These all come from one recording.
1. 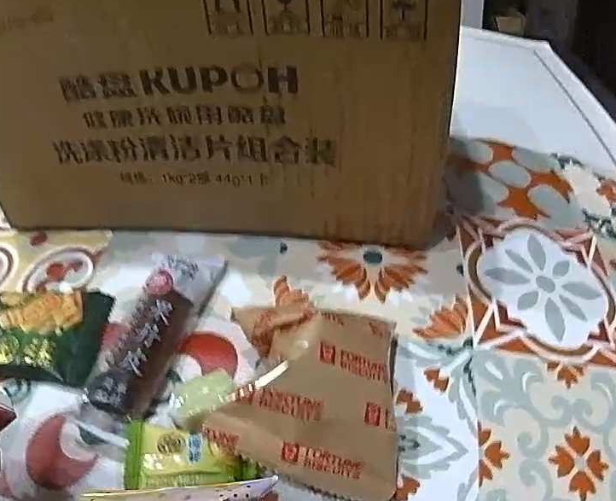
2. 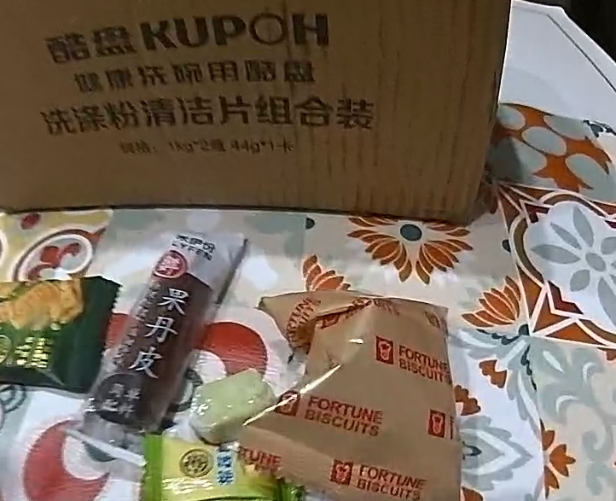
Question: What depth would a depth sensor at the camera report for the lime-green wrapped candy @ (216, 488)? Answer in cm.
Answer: Roughly 13.0 centimeters

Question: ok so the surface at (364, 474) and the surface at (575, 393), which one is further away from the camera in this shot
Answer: The surface at (575, 393)

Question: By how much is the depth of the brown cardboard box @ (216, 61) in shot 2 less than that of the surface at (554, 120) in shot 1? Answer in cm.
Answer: 21.8 centimeters

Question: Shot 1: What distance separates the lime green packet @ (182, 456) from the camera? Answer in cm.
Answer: Roughly 16.0 centimeters

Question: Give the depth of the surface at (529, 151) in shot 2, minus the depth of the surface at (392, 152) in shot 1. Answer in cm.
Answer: 6.1 centimeters

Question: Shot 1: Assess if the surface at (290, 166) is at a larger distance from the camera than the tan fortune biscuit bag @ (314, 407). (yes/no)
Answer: Yes

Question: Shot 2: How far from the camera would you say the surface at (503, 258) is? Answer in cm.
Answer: Roughly 22.0 centimeters

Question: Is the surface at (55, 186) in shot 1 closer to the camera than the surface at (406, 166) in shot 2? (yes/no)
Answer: No

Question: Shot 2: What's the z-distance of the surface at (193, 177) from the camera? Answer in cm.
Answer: Roughly 22.5 centimeters

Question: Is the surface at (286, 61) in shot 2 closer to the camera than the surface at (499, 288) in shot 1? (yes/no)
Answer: Yes

